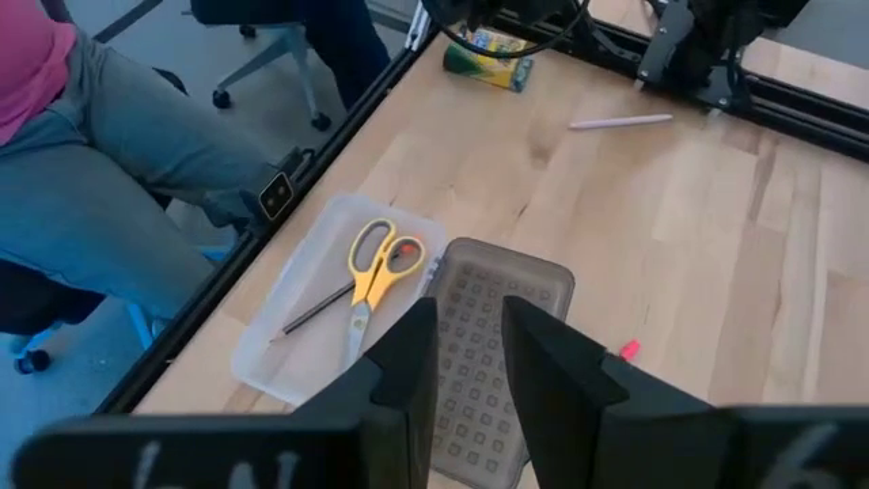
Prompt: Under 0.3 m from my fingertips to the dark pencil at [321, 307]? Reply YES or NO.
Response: NO

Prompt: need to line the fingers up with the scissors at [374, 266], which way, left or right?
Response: left

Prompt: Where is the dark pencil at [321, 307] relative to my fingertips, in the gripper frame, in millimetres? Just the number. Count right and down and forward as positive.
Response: [-124, 164, 304]

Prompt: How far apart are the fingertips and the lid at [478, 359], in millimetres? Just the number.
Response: 335

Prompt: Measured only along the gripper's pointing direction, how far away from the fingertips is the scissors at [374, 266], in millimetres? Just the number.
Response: 331

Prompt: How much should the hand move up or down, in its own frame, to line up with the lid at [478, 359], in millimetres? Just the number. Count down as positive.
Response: 200

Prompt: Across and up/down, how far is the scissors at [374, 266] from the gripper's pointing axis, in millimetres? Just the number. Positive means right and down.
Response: [-71, 130]

